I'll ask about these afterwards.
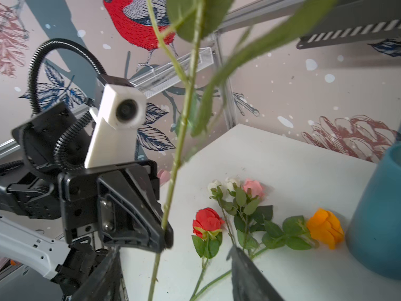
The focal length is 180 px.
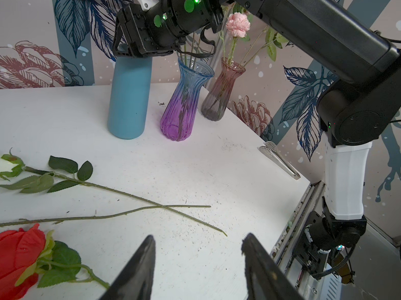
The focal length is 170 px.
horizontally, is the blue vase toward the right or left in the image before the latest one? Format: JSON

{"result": "right"}

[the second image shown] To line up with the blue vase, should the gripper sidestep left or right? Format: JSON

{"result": "left"}

